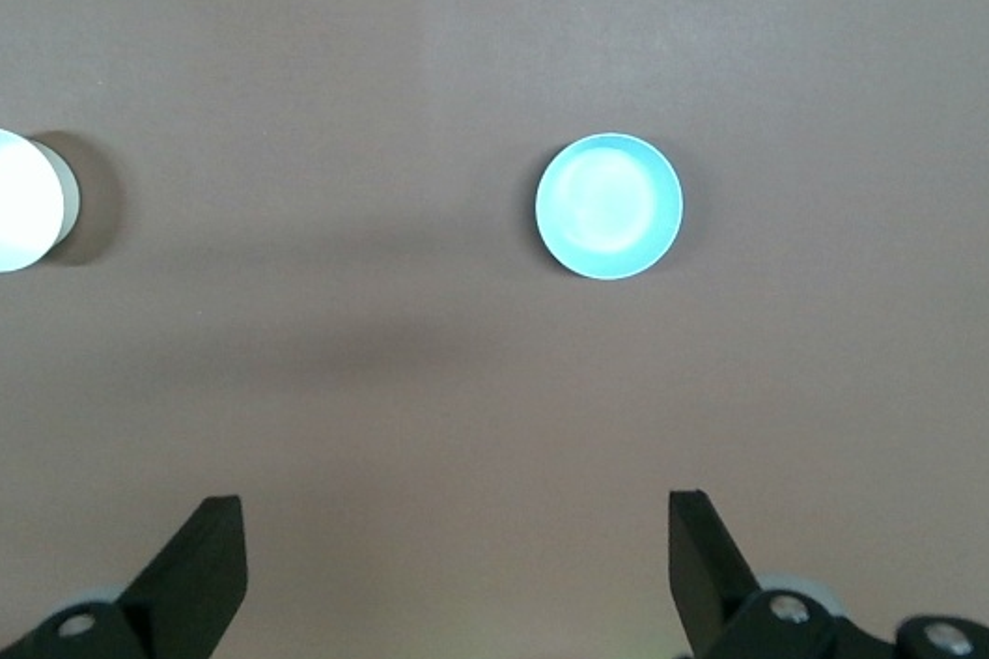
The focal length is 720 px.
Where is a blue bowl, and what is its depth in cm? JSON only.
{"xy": [609, 193], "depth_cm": 62.8}
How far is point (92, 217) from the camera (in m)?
0.645
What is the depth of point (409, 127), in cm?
63.0
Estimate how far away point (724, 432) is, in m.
0.673
